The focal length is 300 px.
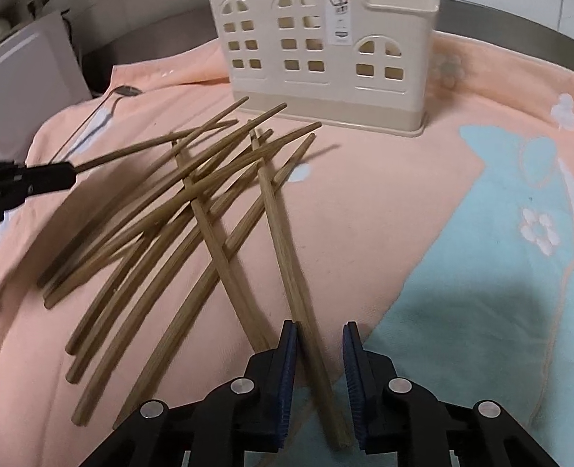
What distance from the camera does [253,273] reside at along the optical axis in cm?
15.4

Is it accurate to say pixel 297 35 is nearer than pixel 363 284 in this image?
No

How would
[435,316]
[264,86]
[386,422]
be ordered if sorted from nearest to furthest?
[386,422], [435,316], [264,86]

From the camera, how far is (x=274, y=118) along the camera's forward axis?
263mm

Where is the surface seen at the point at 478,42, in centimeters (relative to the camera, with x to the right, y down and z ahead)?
(18.7, -20.3, 21.0)

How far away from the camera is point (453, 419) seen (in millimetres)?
59

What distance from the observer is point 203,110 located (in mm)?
304

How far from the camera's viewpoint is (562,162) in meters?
0.18

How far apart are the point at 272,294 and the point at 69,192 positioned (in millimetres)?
262

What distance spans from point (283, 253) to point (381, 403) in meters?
0.10

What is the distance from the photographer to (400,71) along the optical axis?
7.25 inches

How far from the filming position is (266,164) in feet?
0.71

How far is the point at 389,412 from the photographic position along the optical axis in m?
0.07

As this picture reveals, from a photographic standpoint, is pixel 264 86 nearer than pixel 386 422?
No

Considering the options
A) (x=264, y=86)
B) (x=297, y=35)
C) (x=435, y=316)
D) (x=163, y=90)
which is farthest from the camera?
(x=163, y=90)

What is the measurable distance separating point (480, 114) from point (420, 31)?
0.14 m

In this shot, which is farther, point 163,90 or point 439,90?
point 163,90

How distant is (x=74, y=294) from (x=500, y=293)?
261 mm

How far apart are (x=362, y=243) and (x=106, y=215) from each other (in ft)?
0.64

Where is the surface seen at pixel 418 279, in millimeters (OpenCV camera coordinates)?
(65, 22, 136)

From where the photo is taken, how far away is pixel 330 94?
0.22 metres

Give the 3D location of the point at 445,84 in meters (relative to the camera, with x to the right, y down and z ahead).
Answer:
(0.169, -0.169, 0.264)

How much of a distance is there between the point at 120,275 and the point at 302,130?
17.0 cm
